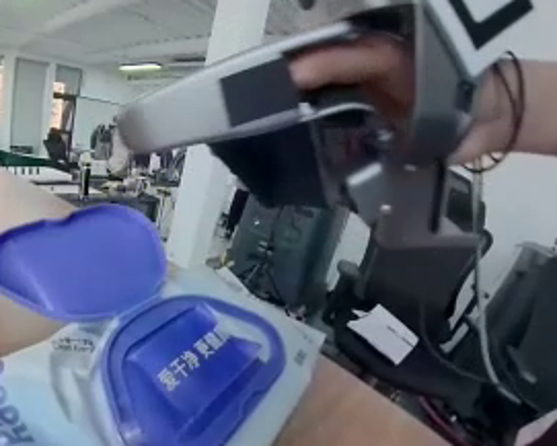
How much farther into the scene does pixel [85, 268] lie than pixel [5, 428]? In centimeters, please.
7.9 centimetres farther.
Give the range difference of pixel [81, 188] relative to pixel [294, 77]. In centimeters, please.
Just about 122.4 centimetres.
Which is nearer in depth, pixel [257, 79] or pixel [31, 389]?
That's pixel [31, 389].
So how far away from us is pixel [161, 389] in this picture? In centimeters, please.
Estimated at 10.4 centimetres.
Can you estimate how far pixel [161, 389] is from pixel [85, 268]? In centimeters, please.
roughly 7.8 centimetres
